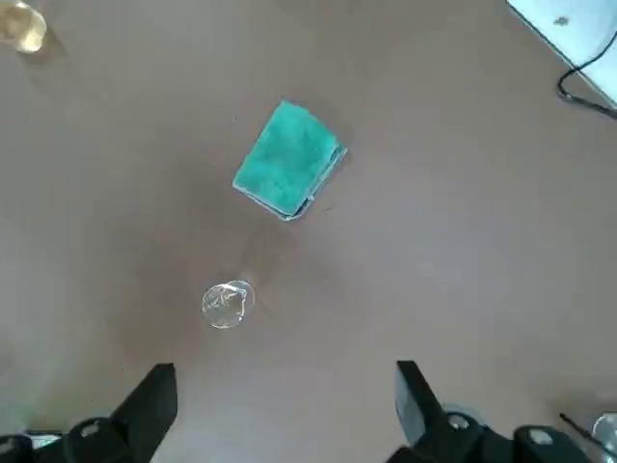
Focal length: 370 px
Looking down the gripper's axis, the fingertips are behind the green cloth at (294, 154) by 40 cm.
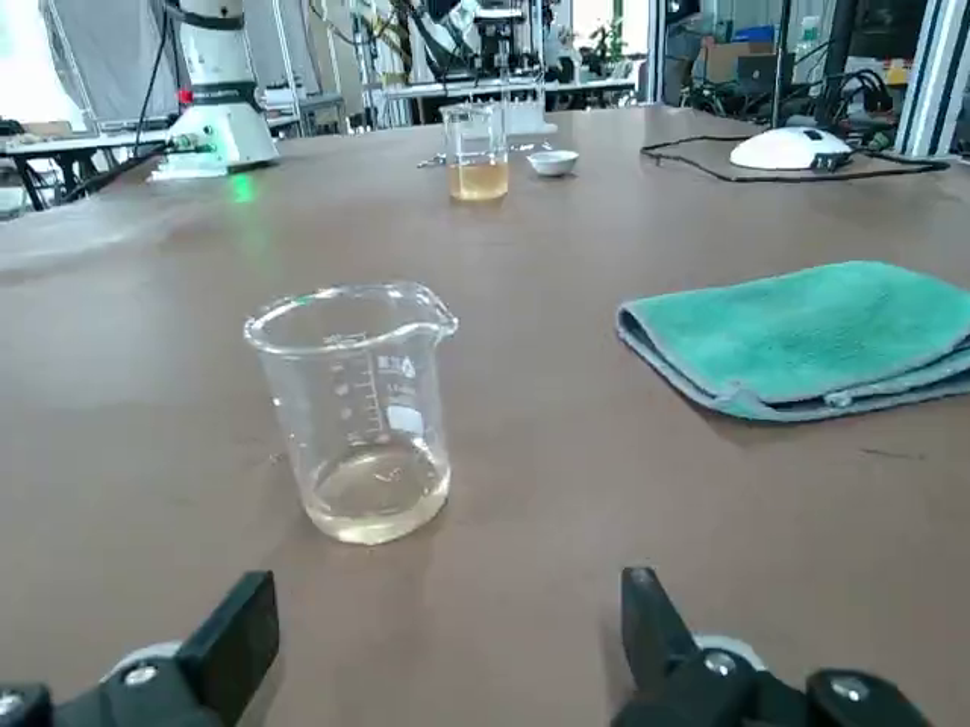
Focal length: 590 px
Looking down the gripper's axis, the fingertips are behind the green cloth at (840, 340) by 12 cm.
